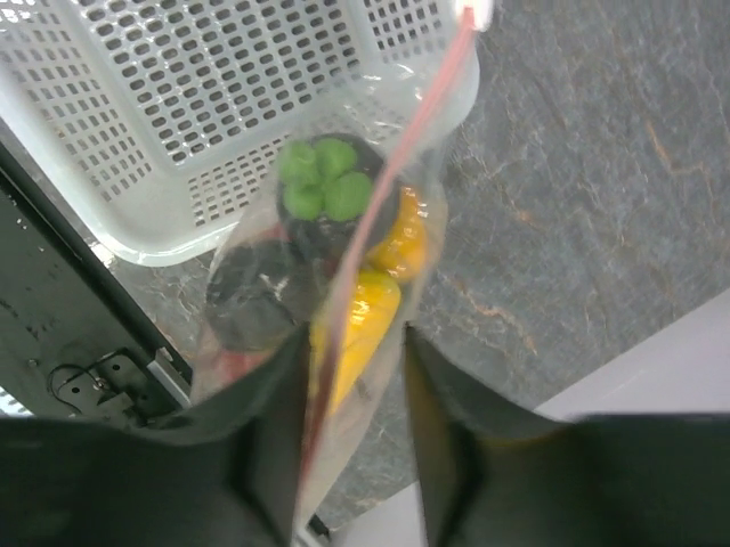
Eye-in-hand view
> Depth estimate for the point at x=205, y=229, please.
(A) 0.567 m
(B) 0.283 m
B
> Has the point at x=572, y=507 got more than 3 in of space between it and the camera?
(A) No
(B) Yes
A
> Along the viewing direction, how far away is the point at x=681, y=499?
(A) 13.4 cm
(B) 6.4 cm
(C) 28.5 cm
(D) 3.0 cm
D
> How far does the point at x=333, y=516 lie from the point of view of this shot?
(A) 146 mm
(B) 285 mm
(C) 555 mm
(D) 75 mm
C
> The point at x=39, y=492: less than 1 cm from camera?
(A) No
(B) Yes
A
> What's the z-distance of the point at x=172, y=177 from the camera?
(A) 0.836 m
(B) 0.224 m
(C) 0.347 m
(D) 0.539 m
C
